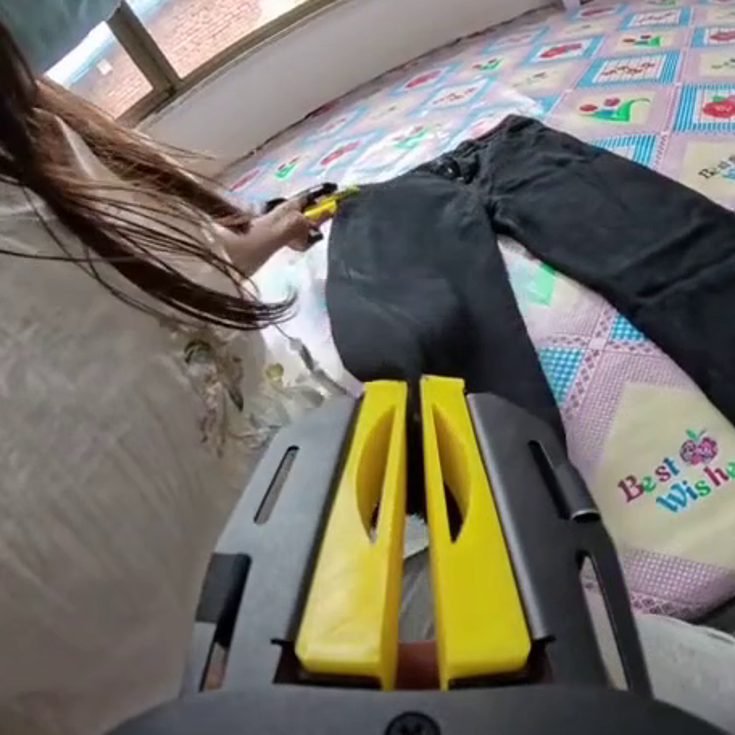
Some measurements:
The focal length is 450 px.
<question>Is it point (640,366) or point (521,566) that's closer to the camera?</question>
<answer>Point (521,566).</answer>
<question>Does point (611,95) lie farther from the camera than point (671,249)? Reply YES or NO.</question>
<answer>YES.</answer>
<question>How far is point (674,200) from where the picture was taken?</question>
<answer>46.2 cm.</answer>
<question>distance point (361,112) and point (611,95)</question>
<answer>80.1 cm.</answer>
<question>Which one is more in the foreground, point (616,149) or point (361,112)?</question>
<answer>Point (616,149).</answer>
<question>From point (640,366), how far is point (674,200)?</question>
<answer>26.1 cm.</answer>
